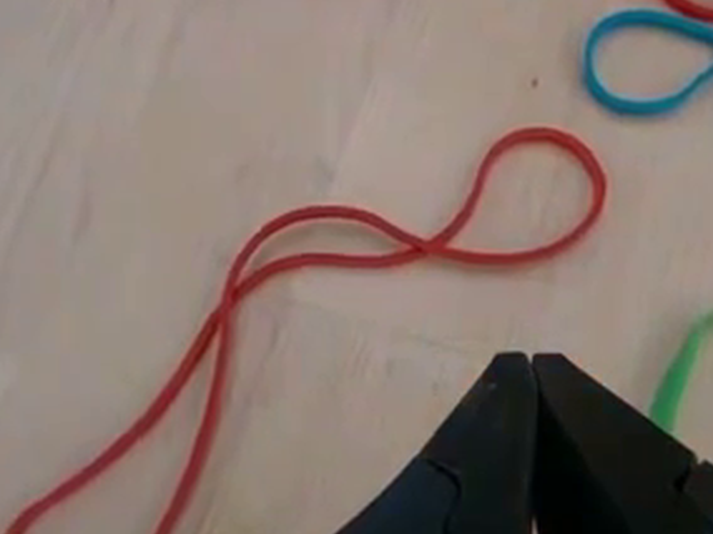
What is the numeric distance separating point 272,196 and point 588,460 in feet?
0.390

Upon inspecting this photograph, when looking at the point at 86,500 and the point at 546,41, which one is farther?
the point at 546,41

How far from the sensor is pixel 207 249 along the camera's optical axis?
17.7 centimetres

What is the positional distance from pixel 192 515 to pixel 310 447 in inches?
1.01

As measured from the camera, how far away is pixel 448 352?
0.548ft

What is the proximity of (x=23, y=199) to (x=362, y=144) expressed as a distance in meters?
0.075

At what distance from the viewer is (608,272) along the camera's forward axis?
0.560 feet

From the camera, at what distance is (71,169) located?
0.185 meters

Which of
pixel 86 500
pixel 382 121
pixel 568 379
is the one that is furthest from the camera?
pixel 382 121

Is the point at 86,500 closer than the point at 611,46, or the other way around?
the point at 86,500

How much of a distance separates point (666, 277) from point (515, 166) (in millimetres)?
41

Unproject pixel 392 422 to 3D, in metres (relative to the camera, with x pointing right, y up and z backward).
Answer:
(0.008, -0.031, -0.163)

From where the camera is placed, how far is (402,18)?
19.3cm

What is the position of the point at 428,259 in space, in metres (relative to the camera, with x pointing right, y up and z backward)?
(0.016, 0.002, -0.174)

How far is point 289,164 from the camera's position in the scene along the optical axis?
0.183 m

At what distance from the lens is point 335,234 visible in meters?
0.177

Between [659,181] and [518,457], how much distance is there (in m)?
0.121

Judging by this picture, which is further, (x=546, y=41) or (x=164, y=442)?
(x=546, y=41)

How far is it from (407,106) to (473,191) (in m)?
0.026

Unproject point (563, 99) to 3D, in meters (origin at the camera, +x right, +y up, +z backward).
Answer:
(0.048, 0.039, -0.184)

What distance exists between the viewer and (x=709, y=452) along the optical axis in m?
0.158

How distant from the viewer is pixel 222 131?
18.6 cm

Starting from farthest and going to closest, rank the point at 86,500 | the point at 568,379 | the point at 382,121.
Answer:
the point at 382,121 > the point at 86,500 > the point at 568,379
